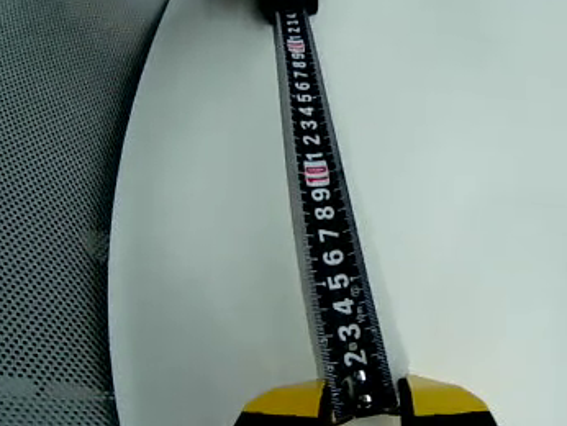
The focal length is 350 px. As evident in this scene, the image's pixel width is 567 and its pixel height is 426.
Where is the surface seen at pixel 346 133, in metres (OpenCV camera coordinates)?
(0.032, -0.041, 0.174)

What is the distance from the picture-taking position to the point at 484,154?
0.149 meters

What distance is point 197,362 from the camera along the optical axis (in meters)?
0.145

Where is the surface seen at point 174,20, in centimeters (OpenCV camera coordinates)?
(-11.1, -17.9, 28.3)

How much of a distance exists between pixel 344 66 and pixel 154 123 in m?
0.129

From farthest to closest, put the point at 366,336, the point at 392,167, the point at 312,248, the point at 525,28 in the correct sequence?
1. the point at 525,28
2. the point at 392,167
3. the point at 312,248
4. the point at 366,336

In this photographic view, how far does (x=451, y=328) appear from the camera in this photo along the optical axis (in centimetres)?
12.3

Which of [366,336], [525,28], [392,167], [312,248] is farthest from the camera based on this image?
[525,28]

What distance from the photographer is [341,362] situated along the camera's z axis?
11.5 cm

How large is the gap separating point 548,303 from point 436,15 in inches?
7.99

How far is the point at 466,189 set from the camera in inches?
5.70

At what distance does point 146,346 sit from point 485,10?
308 millimetres

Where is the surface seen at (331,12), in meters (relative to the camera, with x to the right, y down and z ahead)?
(0.029, -0.149, 0.226)

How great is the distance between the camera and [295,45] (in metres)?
0.201

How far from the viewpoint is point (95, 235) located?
211mm

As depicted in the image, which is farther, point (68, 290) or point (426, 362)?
point (68, 290)

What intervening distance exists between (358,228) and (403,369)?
6.4cm

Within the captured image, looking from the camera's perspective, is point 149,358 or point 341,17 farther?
point 341,17

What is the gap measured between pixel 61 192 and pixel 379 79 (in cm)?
21.3

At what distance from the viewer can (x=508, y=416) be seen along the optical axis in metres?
0.100

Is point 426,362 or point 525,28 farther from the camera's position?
point 525,28

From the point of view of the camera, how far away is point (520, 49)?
0.172 m

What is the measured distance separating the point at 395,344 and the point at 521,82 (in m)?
0.168
